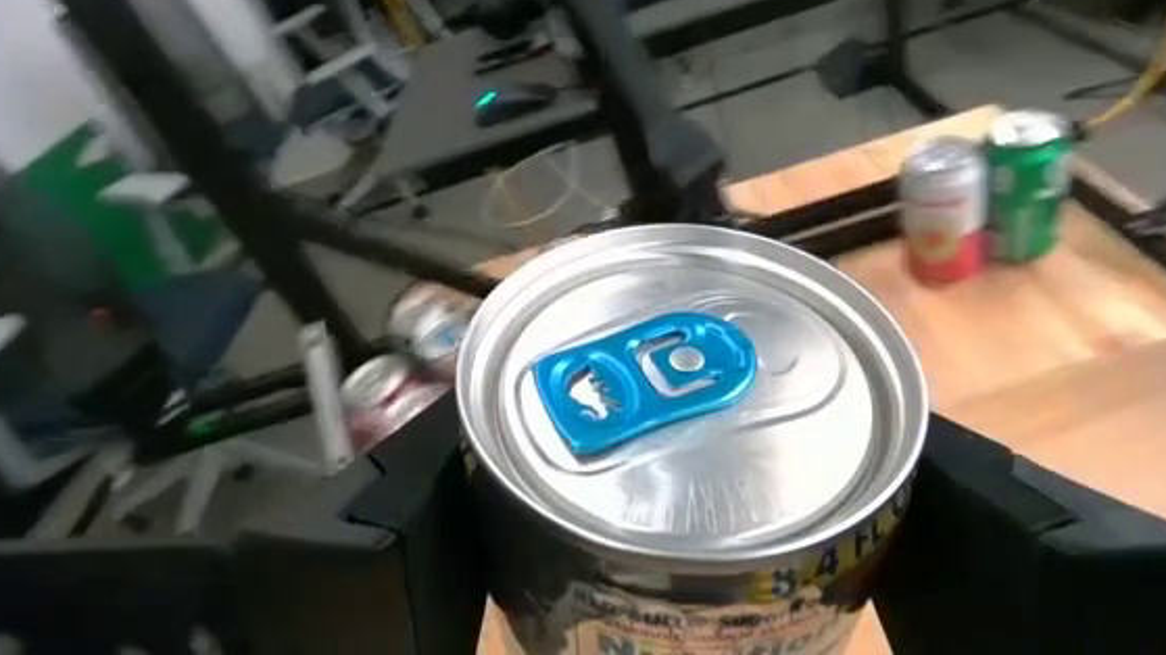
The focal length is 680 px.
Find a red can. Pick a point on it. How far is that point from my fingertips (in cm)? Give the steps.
Where the fingertips would meet: pixel (683, 393), depth ~ 10.9 cm
Red can: pixel (945, 174), depth ~ 54.7 cm
Forward = object depth - fingertip depth = 54.7 - 10.9 = 43.8 cm
Right of the fingertips ~ 25.6 cm
Down from the fingertips ~ -10.3 cm
Distance = sqrt(forward**2 + right**2 + down**2) = sqrt(43.8**2 + 25.6**2 + (-10.3)**2) = 51.8 cm
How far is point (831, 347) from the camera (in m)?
0.08
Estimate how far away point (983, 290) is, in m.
0.59
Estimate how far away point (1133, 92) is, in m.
2.19
